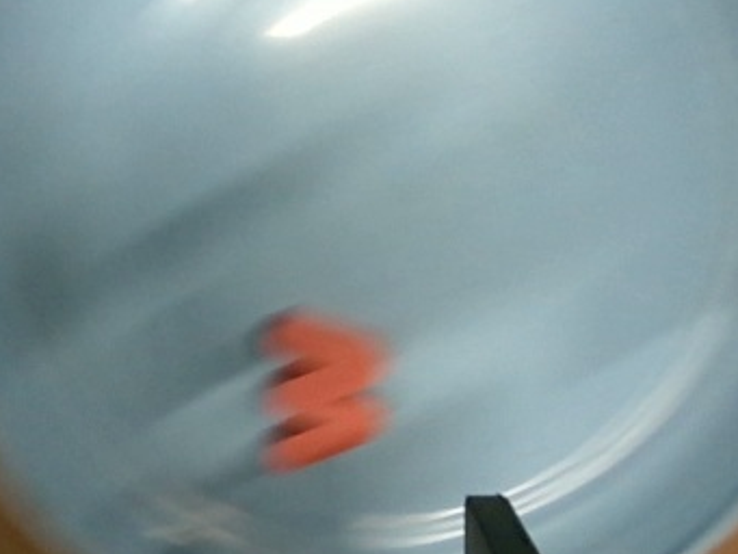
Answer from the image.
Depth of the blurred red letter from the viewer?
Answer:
About 18.4 cm.
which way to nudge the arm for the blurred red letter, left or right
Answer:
Right.
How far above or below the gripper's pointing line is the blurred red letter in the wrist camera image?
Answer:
Up: 1.6 cm.
